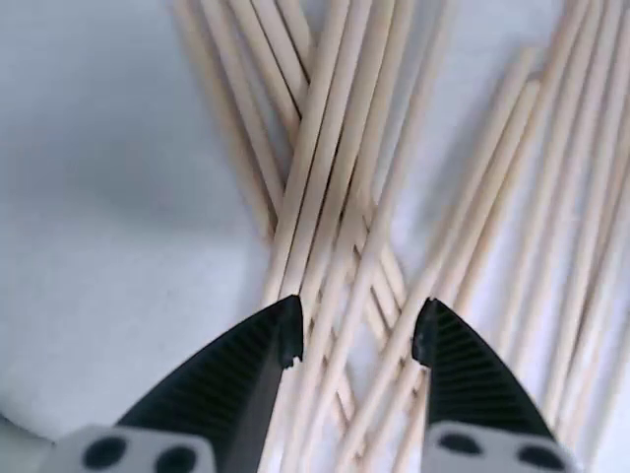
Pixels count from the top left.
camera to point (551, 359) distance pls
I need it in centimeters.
17.6 cm
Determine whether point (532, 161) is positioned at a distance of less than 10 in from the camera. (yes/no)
yes
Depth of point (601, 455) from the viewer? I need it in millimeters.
203 mm
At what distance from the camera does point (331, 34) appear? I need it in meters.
0.130 m
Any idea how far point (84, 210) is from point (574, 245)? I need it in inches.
6.7 in
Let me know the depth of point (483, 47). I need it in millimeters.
144 mm
